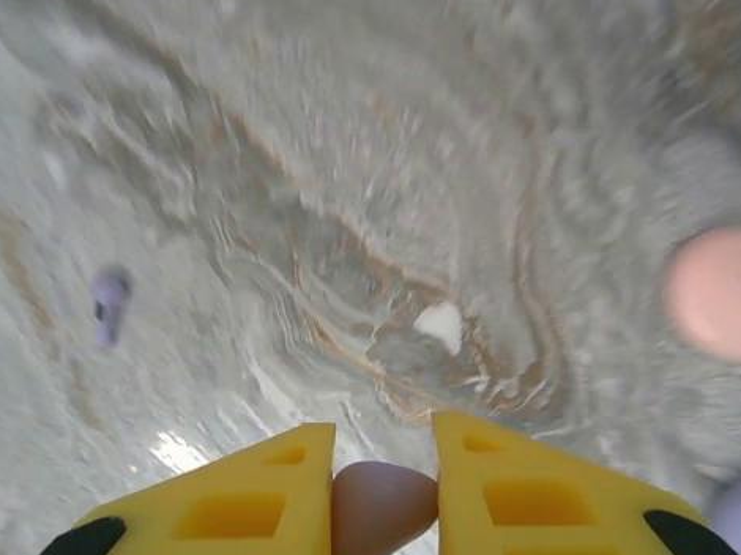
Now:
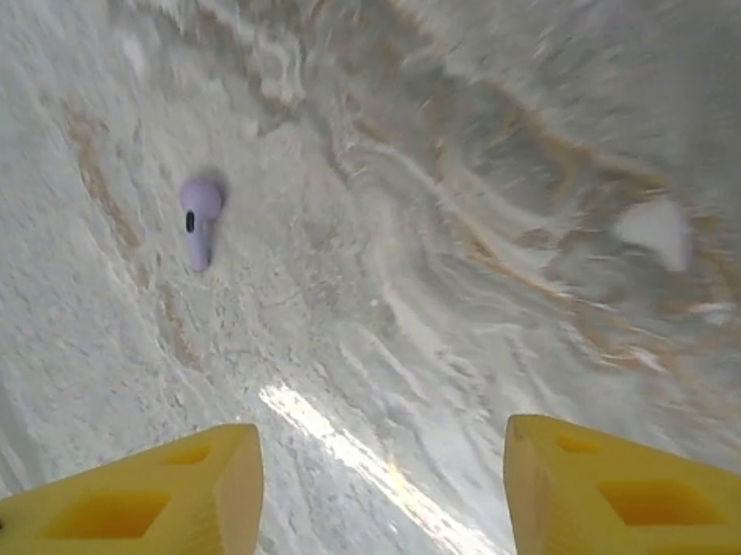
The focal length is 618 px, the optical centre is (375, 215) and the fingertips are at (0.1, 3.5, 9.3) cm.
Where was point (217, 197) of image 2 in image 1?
[121, 289]
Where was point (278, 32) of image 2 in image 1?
[176, 163]
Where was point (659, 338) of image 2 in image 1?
[443, 402]
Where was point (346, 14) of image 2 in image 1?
[229, 155]
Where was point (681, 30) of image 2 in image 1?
[459, 187]
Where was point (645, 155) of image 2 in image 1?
[435, 272]
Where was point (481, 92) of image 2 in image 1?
[326, 220]
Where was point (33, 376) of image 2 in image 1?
out of view
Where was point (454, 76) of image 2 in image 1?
[308, 208]
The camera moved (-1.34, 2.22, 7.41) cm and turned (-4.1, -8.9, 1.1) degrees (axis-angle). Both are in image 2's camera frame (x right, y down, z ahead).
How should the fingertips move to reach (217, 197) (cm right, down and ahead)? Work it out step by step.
Same point in image 1: (121, 289)
Lens distortion: small
With the camera's turn undone = (121, 289) rotated by (4.1, 8.9, -1.1) degrees = (229, 246)
Parallax in y = 246 − 197 = 49 px
Pixels from centre = 246 − 215 = 31 px
Depth = (focal length × move down − pixels from centre × move ahead) / parallax = (618 × 2.22 − 31 × 7.41) / 49 = (1371.96 − 229.71) / 49 = 1142.25 / 49 = 23.3 cm
Right of the camera = (x − centre x) × depth / focal length = (217 − 375) × 23.3 / 618 = -6.0 cm
Down from the camera = (y − centre y) × depth / focal length = (197 − 215) × 23.3 / 618 = -0.7 cm
Offset = (right, down, depth) − fingertips = (-6.0, -0.7, 23.3) − (0.1, 3.5, 9.3) = (-6.1, -4.2, 14.0) cm
Is that point where the fingertips would close? no
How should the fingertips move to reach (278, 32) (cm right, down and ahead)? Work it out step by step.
Same point in image 1: (176, 163)
Lens distortion: small
With the camera's turn undone = (176, 163) rotated by (4.1, 8.9, -1.1) degrees = (275, 124)
Parallax in y = 124 − 32 = 92 px
Pixels from centre = 124 − 215 = -91 px
Depth = (focal length × move down − pixels from centre × move ahead) / parallax = (618 × 2.22 − (-91) × 7.41) / 92 = (1371.96 − (-674.31)) / 92 = 2046.27 / 92 = 22.2 cm
Right of the camera = (x − centre x) × depth / focal length = (278 − 375) × 22.2 / 618 = -3.5 cm
Down from the camera = (y − centre y) × depth / focal length = (32 − 215) × 22.2 / 618 = -6.6 cm
Offset = (right, down, depth) − fingertips = (-3.5, -6.6, 22.2) − (0.1, 3.5, 9.3) = (-3.6, -10.1, 12.9) cm
Is that point where the fingertips would close? no
